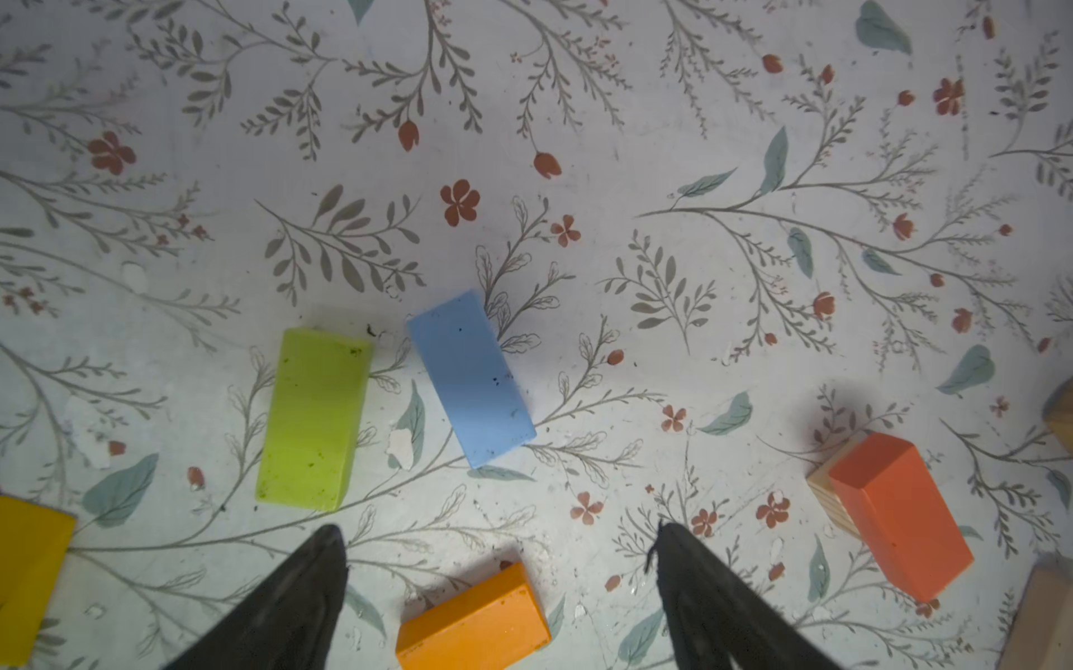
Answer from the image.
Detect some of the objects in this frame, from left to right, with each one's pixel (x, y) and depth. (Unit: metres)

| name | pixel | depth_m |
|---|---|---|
| green block | [313, 426] | 0.140 |
| blue block | [463, 358] | 0.145 |
| orange block | [499, 622] | 0.155 |
| wooden block | [819, 482] | 0.175 |
| orange block | [888, 491] | 0.152 |

